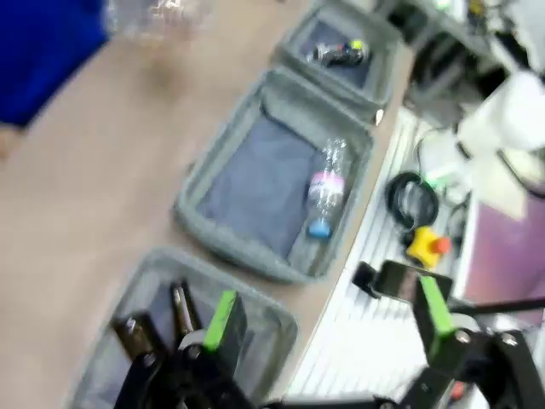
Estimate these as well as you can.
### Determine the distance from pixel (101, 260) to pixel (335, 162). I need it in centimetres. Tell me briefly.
distance from pixel (101, 260) to pixel (335, 162) is roughly 39.6 centimeters

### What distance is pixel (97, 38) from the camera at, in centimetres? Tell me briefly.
The camera sees pixel (97, 38) at a depth of 47.0 centimeters.

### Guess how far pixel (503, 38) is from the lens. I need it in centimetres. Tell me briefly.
Pixel (503, 38) sits 126.2 centimeters from the camera.

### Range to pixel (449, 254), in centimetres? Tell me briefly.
Along the camera's viewing axis, pixel (449, 254) is 75.8 centimeters out.

